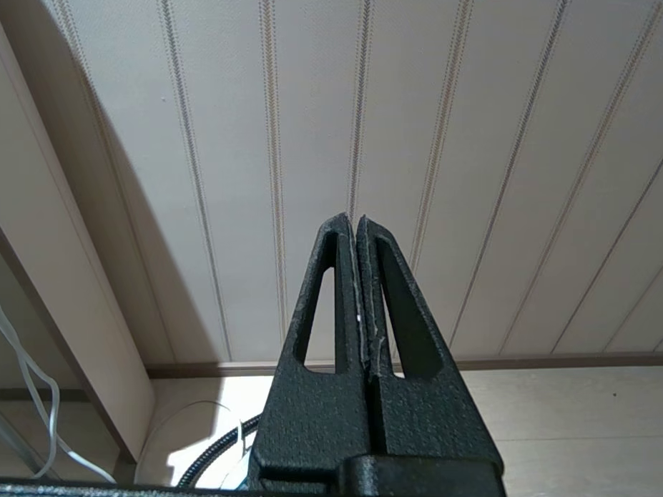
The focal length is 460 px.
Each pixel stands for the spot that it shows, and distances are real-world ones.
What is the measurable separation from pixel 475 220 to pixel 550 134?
0.164 meters

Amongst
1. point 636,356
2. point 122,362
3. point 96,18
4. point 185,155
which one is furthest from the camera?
point 636,356

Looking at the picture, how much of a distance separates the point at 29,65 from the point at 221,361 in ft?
2.122

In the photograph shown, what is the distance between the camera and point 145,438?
2.866 ft

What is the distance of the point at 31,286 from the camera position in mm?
545

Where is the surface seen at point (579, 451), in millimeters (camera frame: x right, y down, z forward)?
(461, 378, 863)

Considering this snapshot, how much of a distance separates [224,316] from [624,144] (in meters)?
0.704

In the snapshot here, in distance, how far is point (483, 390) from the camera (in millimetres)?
953

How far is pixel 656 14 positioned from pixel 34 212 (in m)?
0.766

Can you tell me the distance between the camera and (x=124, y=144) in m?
0.622

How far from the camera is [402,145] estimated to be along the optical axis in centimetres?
63.4

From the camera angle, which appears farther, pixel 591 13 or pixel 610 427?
pixel 610 427

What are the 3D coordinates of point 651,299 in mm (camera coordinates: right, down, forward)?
(594, 95, 869)

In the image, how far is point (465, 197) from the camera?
0.696 metres

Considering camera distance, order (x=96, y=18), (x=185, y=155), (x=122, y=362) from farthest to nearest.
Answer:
(x=122, y=362)
(x=185, y=155)
(x=96, y=18)

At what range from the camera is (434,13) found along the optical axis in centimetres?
51.4

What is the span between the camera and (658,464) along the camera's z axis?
0.848 metres

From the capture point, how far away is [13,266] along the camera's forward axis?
0.523m

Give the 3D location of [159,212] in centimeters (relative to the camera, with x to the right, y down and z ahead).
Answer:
(-27.0, -5.7, 70.3)

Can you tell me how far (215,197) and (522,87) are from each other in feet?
1.461

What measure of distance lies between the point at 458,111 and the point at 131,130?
17.16 inches

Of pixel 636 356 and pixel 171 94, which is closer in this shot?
pixel 171 94

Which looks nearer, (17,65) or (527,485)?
(17,65)
